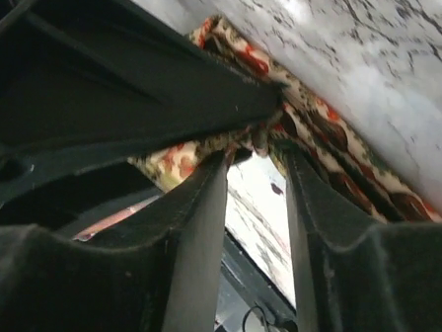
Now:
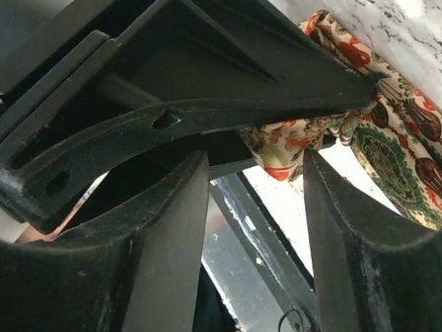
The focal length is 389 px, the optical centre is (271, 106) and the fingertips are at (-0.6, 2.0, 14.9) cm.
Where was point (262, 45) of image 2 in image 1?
[146, 66]
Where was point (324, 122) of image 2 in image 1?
[217, 141]
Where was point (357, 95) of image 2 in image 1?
[257, 108]
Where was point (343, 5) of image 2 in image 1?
[234, 9]
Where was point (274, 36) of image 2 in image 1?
[161, 49]
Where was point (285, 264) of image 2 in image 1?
[242, 263]
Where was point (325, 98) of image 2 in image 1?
[218, 116]
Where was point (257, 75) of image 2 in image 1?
[138, 98]
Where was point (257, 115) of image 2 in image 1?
[135, 145]
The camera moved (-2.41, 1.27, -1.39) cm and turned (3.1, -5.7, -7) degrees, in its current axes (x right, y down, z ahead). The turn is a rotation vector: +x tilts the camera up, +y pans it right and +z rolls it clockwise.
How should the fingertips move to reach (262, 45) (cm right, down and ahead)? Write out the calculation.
Match in image 1: (146, 66)
Lens distortion: small
Corrected for the turn = (146, 66) rotated by (-3.1, 5.7, 7) degrees = (192, 76)
Shift in x = 192 - 262 = -70 px
Pixels from centre = 192 - 271 = -79 px
Depth = (focal length · move right - pixels from centre · move ahead) / shift = (389 · (-2.41) - (-79) · (-1.39)) / (-70) = (-937.49 - 109.81) / (-70) = -1047.3 / (-70) = 15.0 cm
Right of the camera = (x - centre x) · depth / focal length = (262 - 271) · 15.0 / 389 = -0.3 cm
Down from the camera = (y - centre y) · depth / focal length = (45 - 106) · 15.0 / 389 = -2.4 cm
From the fingertips = (right, down, depth) - fingertips = (-0.3, -2.4, 15.0) - (-0.6, 2.0, 14.9) = (0.3, -4.4, 0.1) cm
If I closed now, would that point be between the fingertips? no
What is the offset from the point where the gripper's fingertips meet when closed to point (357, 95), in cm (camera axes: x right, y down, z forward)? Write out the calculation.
Match in image 1: (257, 108)
Lens distortion: small
Corrected for the turn = (257, 108) rotated by (-3.1, 5.7, 7) degrees = (294, 130)
Shift in x = 294 - 357 = -63 px
Pixels from centre = 294 - 271 = 23 px
Depth = (focal length · move right - pixels from centre · move ahead) / shift = (389 · (-2.41) - 23 · (-1.39)) / (-63) = (-937.49 - (-31.97)) / (-63) = -905.52 / (-63) = 14.4 cm
Right of the camera = (x - centre x) · depth / focal length = (357 - 271) · 14.4 / 389 = 3.2 cm
Down from the camera = (y - centre y) · depth / focal length = (95 - 106) · 14.4 / 389 = -0.4 cm
From the fingertips = (right, down, depth) - fingertips = (3.2, -0.4, 14.4) - (-0.6, 2.0, 14.9) = (3.8, -2.4, -0.5) cm
If I closed now, would that point be between the fingertips? no
